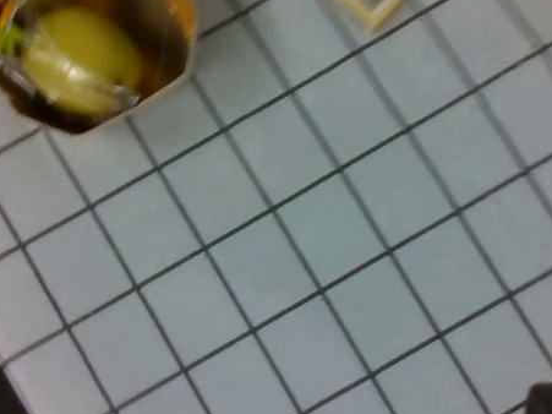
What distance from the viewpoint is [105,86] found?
1.163 feet

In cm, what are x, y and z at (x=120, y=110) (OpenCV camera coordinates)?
(-7.6, -4.7, 36.5)

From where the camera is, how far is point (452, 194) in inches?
15.38

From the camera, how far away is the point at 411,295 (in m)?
0.38

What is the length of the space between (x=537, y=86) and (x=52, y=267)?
274mm

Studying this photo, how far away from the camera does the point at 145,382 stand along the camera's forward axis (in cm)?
38.2

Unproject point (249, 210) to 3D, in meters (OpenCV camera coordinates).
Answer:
(-0.014, 0.002, 0.392)

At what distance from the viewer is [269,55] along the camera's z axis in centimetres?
40.3

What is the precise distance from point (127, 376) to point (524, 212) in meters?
0.22

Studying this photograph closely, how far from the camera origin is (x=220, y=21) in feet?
1.33

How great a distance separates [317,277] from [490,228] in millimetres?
94

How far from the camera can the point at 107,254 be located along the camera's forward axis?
15.40 inches

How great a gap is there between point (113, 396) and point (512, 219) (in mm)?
226

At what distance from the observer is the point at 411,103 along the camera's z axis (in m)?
0.40

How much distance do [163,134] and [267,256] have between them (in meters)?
0.09

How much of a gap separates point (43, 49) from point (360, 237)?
17.9 centimetres

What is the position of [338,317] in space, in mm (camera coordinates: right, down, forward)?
(32, 58, 383)

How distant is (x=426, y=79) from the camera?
1.315ft
